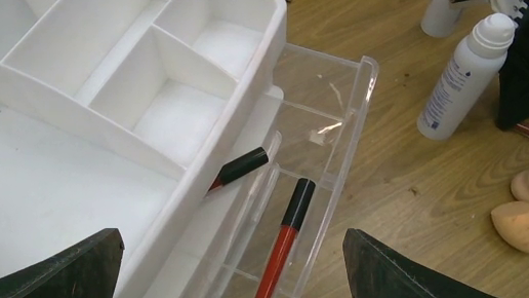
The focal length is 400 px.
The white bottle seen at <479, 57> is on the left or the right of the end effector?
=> With the gripper as reference, the white bottle seen at <479, 57> sits to the right.
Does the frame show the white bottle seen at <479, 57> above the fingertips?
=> Yes.
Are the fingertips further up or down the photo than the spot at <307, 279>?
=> In the photo, the fingertips appear further up.
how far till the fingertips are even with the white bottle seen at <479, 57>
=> For the fingertips to be even with the white bottle seen at <479, 57>, the arm must advance 9 inches.
